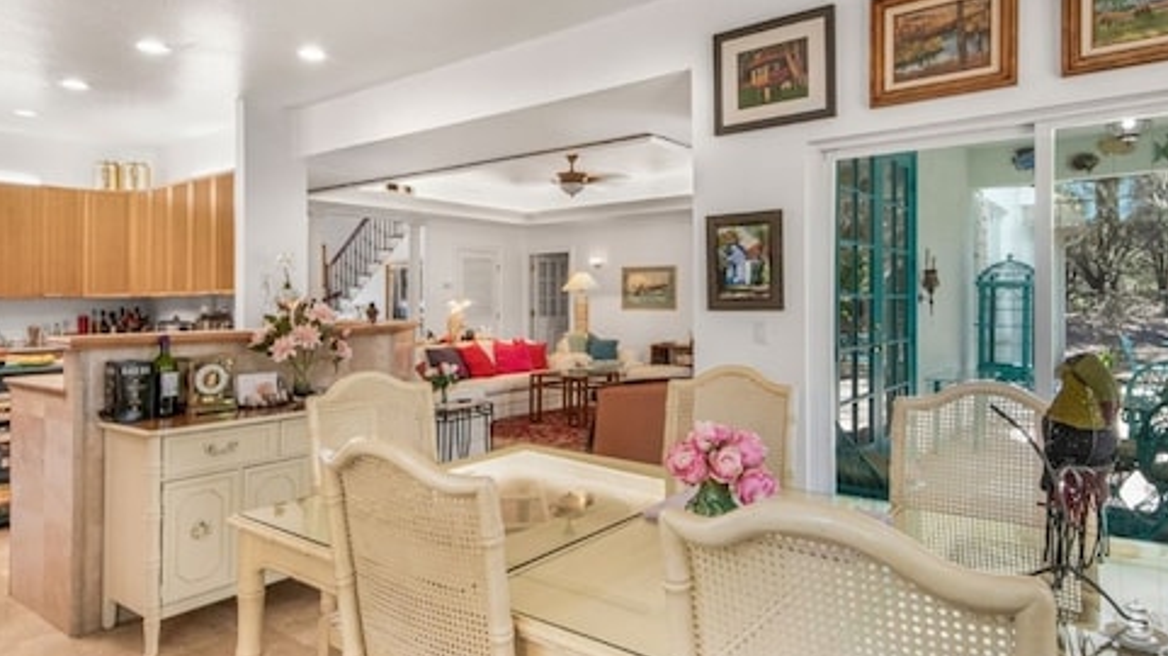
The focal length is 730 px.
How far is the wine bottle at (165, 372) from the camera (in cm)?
323.2
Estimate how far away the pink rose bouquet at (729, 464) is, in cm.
154.7
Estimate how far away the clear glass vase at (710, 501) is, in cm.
159.1
